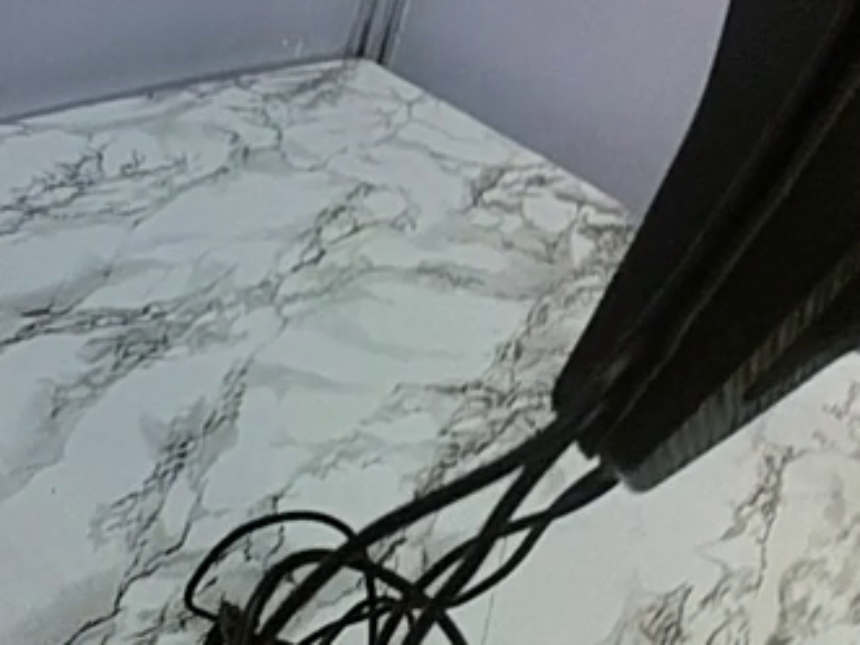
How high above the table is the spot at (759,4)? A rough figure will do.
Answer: 26 cm
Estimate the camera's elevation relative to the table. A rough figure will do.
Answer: 27 cm
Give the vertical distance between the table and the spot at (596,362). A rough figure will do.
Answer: 22 cm
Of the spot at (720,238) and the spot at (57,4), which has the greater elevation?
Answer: the spot at (720,238)
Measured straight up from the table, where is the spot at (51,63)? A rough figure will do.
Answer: 2 cm
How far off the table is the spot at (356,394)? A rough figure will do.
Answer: 0 cm
